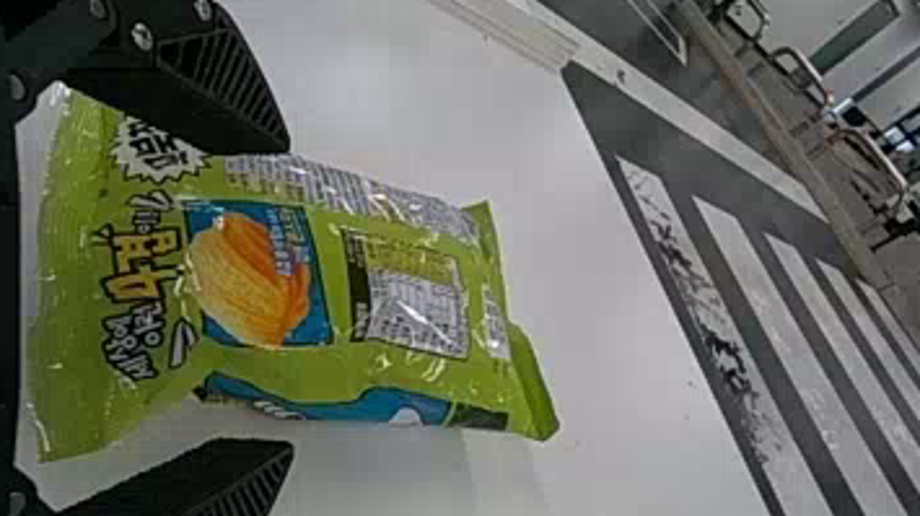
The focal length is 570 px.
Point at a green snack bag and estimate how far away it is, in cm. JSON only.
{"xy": [278, 286], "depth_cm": 22.1}
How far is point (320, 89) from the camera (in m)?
0.414
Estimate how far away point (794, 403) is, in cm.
265.4
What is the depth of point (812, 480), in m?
2.325
